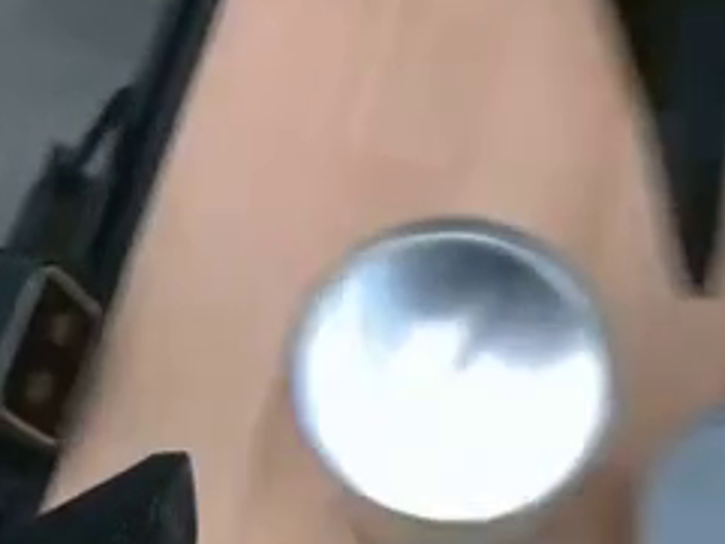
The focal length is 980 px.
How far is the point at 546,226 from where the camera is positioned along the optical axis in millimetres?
311

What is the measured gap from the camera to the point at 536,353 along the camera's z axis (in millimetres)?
191

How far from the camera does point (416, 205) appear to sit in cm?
31.6

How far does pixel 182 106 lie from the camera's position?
335 millimetres

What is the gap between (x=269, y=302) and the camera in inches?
12.02

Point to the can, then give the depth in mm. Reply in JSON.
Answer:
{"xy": [446, 389], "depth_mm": 189}

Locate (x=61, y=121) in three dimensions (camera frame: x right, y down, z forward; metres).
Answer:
(-0.373, -0.187, 1.262)

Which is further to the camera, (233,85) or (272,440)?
(233,85)

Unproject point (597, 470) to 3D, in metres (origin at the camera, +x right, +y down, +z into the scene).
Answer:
(0.069, 0.058, 0.278)

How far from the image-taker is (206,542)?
27.7cm

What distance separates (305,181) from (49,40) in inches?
43.22

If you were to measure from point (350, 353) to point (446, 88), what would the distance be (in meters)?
0.164

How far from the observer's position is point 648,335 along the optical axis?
29.4cm

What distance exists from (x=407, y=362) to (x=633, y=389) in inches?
4.75

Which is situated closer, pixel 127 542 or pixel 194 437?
pixel 127 542

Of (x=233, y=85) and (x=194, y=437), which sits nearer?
(x=194, y=437)

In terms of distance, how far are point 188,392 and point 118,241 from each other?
55 mm

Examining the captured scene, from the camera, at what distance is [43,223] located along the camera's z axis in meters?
0.285
